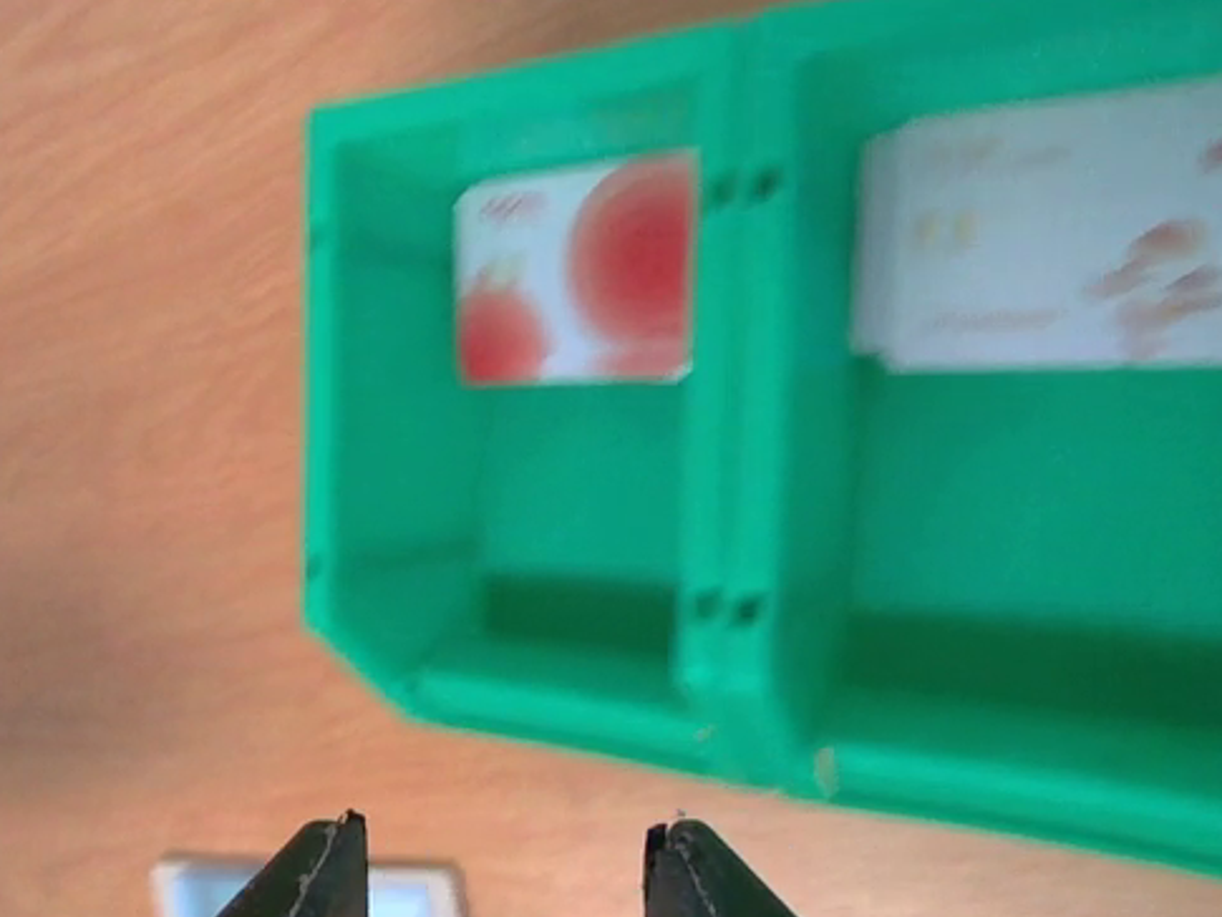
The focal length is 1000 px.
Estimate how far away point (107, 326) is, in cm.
42.8
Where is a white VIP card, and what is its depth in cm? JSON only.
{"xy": [1107, 230], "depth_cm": 21.5}
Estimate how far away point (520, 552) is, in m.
0.325
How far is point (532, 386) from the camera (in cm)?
31.8
